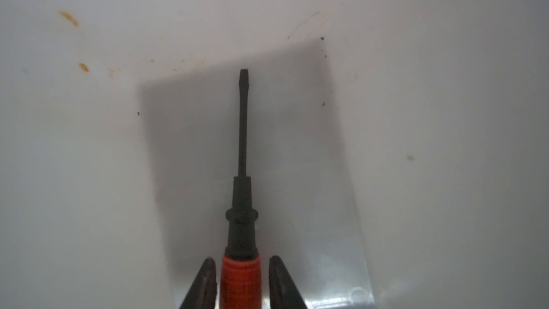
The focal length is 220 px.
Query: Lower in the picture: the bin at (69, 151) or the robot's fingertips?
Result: The robot's fingertips are lower in the picture.
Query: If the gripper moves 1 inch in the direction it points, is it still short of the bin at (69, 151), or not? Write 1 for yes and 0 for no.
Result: 1
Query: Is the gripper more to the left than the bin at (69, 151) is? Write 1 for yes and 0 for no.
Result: 0
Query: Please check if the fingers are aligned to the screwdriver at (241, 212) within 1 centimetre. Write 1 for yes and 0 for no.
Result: 0
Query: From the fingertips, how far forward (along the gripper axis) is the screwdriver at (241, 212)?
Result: Still 1.1 centimetres.
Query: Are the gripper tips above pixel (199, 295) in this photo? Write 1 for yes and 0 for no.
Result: 1.
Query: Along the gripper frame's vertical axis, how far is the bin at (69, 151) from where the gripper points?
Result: You'd move 3.2 centimetres up.
